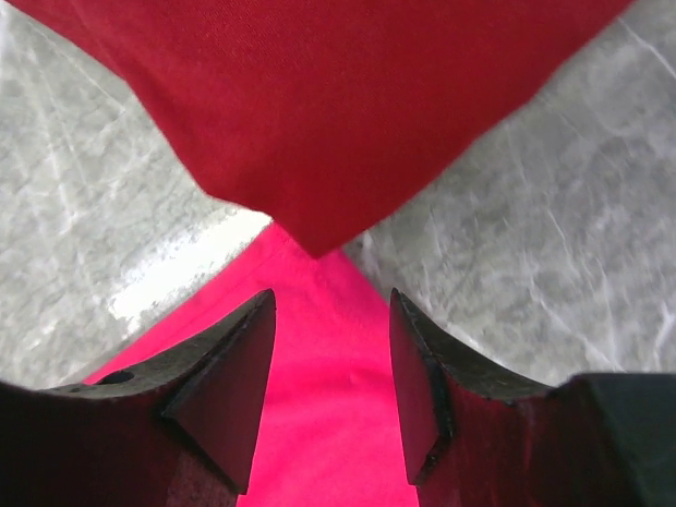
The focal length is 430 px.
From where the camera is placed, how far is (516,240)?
17.9cm

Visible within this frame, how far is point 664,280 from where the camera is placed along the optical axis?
0.572 ft

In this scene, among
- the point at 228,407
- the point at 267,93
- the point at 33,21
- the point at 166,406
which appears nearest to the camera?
the point at 166,406

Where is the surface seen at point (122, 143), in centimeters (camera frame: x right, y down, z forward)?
(-9.7, -5.0, 19.3)

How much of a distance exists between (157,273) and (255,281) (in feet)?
0.160

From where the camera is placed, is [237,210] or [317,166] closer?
[317,166]

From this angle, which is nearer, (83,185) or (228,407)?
(228,407)

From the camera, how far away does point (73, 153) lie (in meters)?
0.198

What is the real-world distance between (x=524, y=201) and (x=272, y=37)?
117 mm

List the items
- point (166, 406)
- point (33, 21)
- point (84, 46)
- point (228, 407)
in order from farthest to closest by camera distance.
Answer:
point (33, 21), point (84, 46), point (228, 407), point (166, 406)

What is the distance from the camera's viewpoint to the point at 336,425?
0.206m

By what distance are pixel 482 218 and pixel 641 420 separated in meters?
0.155

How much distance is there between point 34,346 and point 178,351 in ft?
0.598

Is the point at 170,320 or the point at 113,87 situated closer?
the point at 113,87

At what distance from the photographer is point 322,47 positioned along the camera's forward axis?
0.399 ft

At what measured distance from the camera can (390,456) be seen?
205 millimetres

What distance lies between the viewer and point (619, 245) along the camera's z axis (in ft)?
0.570

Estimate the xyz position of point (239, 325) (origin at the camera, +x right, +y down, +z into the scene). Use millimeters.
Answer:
(-25, 18, 110)

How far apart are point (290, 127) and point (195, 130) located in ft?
0.093

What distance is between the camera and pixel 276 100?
0.409 feet

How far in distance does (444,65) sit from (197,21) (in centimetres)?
7.2

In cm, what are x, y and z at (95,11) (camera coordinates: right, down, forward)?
(-7.3, -7.2, 12.7)

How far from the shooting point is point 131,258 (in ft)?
0.674
